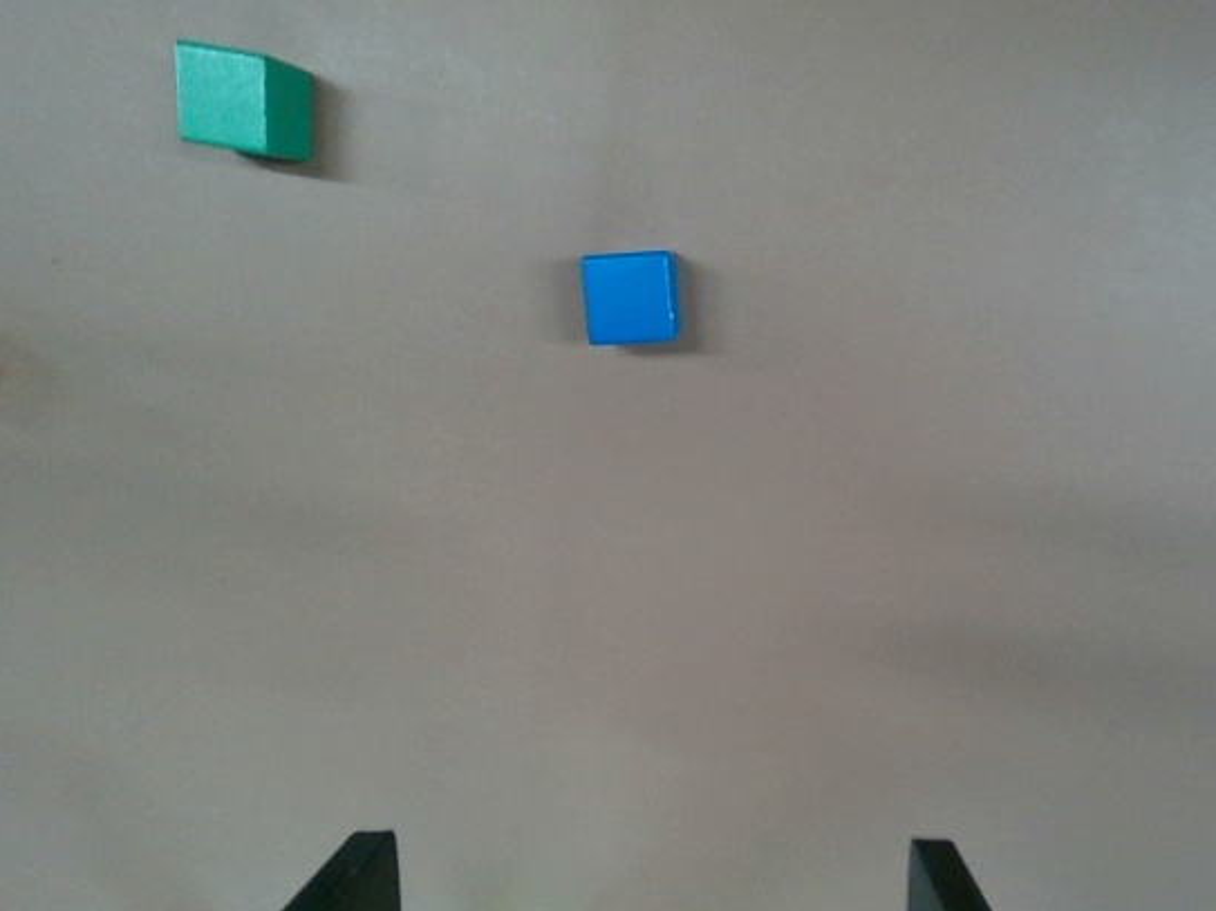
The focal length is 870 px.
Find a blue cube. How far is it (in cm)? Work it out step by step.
Position in the image: (630, 298)
Edges: (583, 304), (681, 296)
Size in the image = sqrt((681 - 583)^2 + (304 - 296)^2) = 98 px
Real size ≈ 5.6 cm
Depth = focal length * real size / size in the image = 870 * 5.6 / 98 = 49.7 cm
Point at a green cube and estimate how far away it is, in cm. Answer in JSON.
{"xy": [247, 101], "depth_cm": 45.9}
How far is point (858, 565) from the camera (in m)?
0.588
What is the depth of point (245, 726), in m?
0.643
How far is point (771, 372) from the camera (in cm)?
54.9
